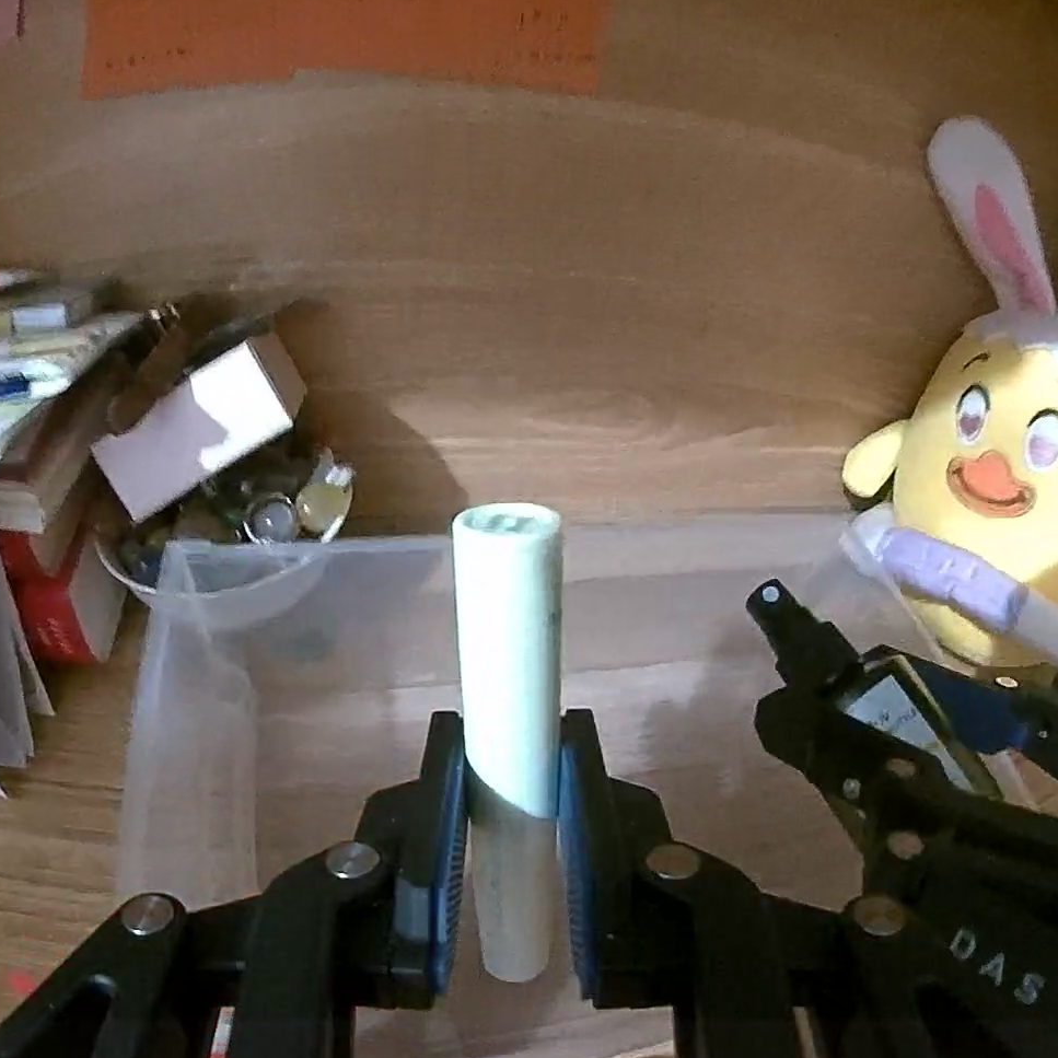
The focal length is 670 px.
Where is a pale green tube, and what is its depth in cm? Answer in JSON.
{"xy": [506, 544], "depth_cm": 9.1}
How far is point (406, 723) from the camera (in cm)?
24.8
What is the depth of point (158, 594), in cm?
17.9
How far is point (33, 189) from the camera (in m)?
0.193
